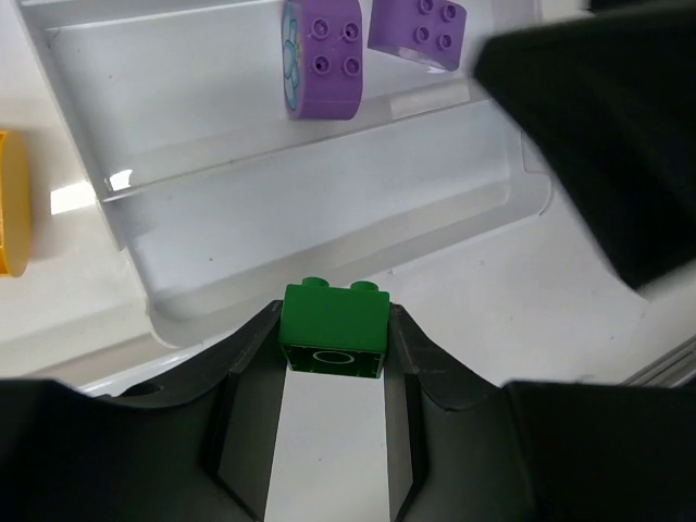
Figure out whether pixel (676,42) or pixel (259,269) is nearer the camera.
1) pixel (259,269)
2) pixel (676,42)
2
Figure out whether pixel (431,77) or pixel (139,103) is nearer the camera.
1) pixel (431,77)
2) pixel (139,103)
2
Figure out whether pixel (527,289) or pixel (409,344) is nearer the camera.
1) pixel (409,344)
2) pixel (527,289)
1
